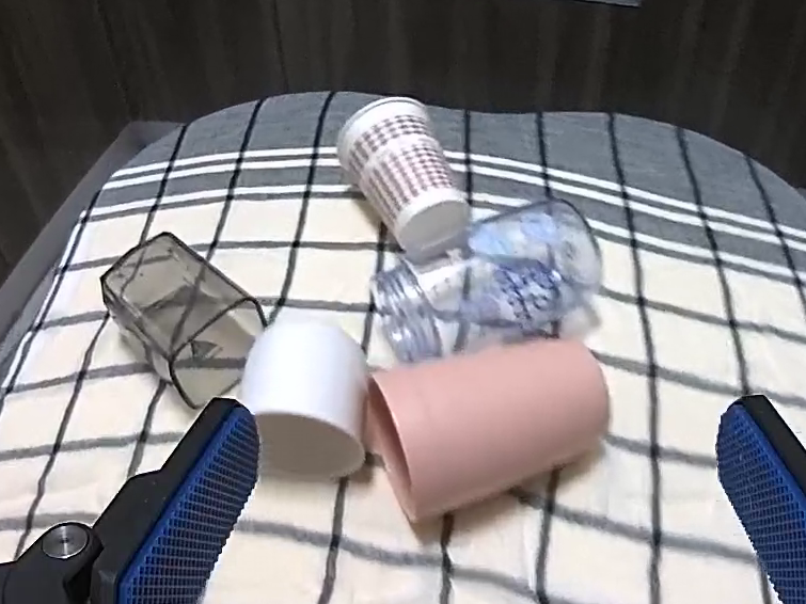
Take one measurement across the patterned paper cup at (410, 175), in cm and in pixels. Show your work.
Real span ≈ 6.2 cm
Opposite edges: (363, 197), (446, 159)
Span in pixels = √((446 − 363)² + (197 − 159)²) = 91 px
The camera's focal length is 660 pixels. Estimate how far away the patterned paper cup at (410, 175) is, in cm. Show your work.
Depth = focal length × real span ÷ span in pixels = 660 × 6.2 ÷ 91 = 45.0 cm
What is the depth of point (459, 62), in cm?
106.1
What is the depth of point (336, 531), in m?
0.300
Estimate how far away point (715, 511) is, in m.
0.313
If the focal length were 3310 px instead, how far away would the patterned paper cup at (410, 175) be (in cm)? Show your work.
Depth = focal length × real span ÷ span in pixels = 3310 × 6.2 ÷ 91 = 225.5 cm
